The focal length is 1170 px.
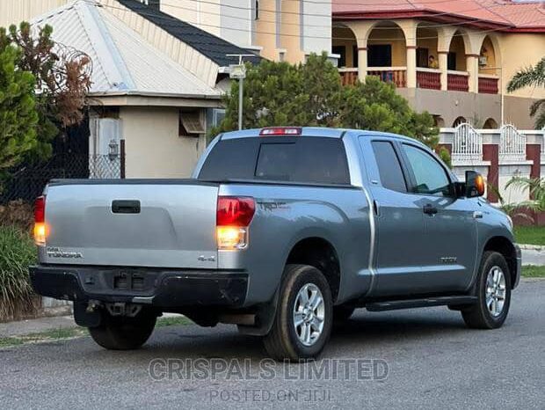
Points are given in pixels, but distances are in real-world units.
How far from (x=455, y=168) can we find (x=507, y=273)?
48.6ft

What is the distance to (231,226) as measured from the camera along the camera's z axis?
8906 millimetres

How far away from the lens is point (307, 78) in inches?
778

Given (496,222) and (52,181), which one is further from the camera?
(496,222)

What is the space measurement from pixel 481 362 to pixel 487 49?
37.9 metres

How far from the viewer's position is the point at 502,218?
1240 cm

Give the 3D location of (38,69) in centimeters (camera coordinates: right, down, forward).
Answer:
(-304, -176, 1524)

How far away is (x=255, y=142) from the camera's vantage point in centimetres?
1117

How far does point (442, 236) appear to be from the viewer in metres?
11.4

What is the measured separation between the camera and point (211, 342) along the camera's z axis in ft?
36.6

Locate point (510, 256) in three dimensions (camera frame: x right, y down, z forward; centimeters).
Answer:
(256, 55, 1263)

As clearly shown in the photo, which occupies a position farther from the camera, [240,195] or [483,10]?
[483,10]

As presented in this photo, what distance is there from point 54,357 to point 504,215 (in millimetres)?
5089

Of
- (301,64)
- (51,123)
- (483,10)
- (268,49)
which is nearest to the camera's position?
(51,123)

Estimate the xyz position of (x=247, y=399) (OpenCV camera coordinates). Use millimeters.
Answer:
(-176, 1364, 8258)

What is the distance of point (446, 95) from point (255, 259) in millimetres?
33599

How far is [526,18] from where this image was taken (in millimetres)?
46031

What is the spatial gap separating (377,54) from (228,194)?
3563cm

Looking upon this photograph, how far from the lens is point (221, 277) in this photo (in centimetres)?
884

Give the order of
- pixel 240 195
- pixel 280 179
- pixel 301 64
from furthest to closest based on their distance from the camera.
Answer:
pixel 301 64 > pixel 280 179 > pixel 240 195

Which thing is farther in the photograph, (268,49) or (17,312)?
(268,49)

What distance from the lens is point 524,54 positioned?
45562 mm

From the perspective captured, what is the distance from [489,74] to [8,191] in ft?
107
